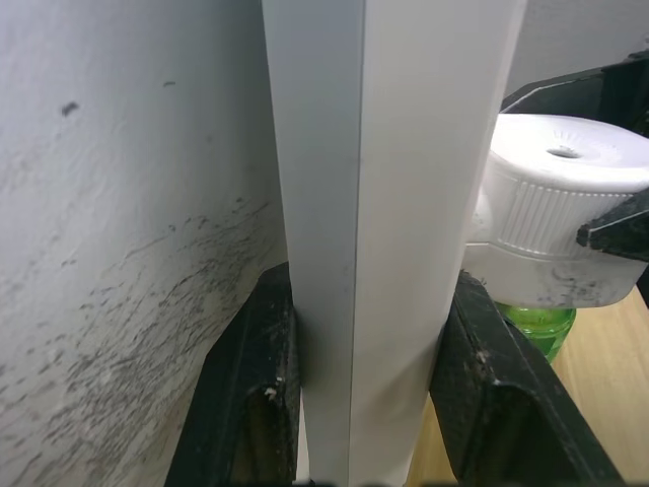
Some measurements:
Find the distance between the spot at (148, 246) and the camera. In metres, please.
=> Around 0.078 metres.
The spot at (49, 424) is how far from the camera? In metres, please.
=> About 0.069 metres.
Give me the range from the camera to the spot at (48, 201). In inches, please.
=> About 2.3 inches.
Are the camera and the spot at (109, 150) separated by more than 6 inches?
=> Nope.
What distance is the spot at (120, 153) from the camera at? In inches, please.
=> Depth: 2.7 inches.
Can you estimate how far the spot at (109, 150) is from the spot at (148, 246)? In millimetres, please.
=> Close to 20 millimetres.
